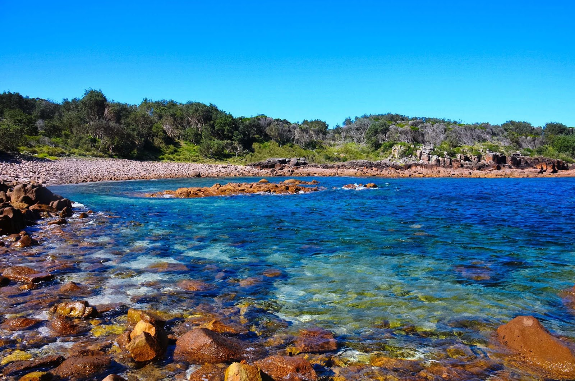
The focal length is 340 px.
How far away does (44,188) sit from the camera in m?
17.2

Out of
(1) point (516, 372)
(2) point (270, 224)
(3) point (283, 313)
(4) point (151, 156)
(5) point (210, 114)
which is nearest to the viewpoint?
(1) point (516, 372)

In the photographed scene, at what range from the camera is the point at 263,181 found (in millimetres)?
32344

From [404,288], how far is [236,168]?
46.8m

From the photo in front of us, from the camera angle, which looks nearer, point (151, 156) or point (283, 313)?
point (283, 313)

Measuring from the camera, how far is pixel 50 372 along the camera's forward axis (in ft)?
13.0

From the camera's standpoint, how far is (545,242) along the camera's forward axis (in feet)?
38.1

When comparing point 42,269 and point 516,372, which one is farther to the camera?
point 42,269

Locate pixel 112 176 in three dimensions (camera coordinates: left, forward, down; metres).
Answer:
(19.50, 38.16, -1.58)

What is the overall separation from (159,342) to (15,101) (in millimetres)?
80593

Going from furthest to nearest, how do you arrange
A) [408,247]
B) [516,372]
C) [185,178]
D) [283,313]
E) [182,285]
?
[185,178] > [408,247] > [182,285] > [283,313] > [516,372]

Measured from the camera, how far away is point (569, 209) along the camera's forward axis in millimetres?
19750

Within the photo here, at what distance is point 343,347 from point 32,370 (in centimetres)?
388

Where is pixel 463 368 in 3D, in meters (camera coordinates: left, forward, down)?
(-2.22, 4.34, 2.26)

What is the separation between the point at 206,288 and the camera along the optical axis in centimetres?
724

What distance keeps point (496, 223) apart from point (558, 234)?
259 cm

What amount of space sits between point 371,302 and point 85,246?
28.3ft

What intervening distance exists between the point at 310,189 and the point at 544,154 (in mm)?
65041

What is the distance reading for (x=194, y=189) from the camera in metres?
26.8

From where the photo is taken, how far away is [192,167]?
51000 mm

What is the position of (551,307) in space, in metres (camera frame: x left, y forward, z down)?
(-4.95, 6.42, 2.19)

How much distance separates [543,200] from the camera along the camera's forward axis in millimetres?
24094
